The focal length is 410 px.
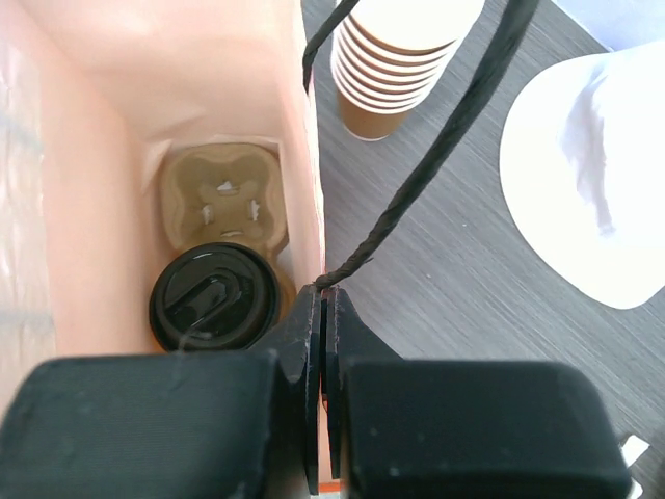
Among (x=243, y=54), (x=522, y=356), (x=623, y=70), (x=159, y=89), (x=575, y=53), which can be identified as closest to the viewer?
(x=243, y=54)

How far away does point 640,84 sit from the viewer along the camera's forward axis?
312 millimetres

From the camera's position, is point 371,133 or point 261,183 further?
point 371,133

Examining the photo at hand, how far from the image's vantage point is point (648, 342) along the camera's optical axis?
0.41 m

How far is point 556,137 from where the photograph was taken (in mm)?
402

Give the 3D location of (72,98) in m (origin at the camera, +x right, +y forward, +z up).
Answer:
(-0.148, 0.228, 0.085)

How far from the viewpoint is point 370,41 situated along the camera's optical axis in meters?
0.25

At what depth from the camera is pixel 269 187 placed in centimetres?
36.4

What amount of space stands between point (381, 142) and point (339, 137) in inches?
1.74

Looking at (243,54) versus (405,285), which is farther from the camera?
(405,285)

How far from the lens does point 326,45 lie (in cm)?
43.1

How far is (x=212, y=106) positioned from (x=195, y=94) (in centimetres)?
2.1

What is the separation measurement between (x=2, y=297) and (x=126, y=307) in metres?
0.11

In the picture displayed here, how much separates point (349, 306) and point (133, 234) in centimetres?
23.8

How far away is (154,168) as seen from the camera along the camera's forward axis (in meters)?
0.34

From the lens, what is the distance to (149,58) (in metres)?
0.23

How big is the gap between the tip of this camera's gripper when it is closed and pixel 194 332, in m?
0.15

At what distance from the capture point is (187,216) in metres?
0.35

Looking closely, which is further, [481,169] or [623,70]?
[481,169]

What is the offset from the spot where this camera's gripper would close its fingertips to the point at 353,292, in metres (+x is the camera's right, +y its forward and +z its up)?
(0.022, 0.246, -0.024)

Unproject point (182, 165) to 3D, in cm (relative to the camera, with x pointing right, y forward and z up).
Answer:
(-13.2, 35.3, 7.2)

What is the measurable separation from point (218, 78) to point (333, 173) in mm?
171

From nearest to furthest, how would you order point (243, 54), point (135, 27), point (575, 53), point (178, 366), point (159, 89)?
point (178, 366) → point (135, 27) → point (243, 54) → point (159, 89) → point (575, 53)

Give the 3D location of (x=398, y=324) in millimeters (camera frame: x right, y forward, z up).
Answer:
(62, 393, -73)

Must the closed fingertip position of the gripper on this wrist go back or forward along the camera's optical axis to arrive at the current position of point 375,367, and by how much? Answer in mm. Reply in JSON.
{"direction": "back", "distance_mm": 115}

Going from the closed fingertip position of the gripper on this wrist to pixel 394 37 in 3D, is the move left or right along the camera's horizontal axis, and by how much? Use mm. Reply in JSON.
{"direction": "right", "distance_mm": 38}

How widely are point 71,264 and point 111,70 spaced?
0.12 metres
